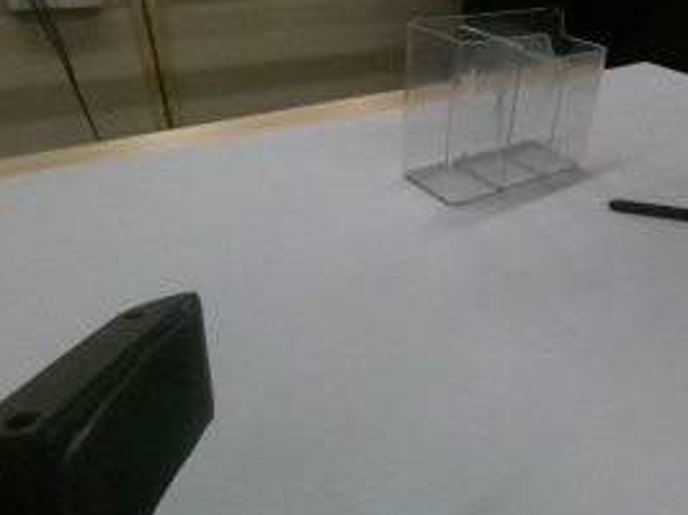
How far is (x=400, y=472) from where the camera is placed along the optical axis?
0.630ft

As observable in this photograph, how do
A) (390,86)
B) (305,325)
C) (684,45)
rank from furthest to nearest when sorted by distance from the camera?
(390,86) > (684,45) > (305,325)

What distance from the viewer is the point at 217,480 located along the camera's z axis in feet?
0.64

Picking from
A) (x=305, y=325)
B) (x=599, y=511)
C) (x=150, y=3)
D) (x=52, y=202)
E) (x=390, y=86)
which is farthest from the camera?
(x=390, y=86)

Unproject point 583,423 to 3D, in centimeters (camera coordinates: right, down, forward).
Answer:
(9.3, 6.5, 20.4)

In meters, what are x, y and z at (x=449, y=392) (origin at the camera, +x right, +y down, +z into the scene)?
(0.043, 0.055, 0.222)

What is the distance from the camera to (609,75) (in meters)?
0.59

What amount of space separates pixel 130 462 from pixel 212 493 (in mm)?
132

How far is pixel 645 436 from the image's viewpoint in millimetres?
197

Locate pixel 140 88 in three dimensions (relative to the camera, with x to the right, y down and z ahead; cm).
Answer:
(-48.3, -40.6, 143.7)

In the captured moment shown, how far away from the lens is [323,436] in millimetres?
208

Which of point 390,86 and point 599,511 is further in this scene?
point 390,86

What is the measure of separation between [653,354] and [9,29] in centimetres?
139.9

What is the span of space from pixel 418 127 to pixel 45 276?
22.4cm

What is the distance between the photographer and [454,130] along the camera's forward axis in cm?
32.4

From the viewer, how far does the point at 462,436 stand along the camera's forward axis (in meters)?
0.20

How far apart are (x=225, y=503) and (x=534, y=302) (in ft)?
0.55

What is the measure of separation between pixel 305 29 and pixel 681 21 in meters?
0.96

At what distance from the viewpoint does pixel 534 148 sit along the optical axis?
361mm

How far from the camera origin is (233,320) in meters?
0.27

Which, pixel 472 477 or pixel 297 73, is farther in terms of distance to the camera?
pixel 297 73

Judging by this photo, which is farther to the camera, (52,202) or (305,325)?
(52,202)

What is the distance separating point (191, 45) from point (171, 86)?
11.4cm
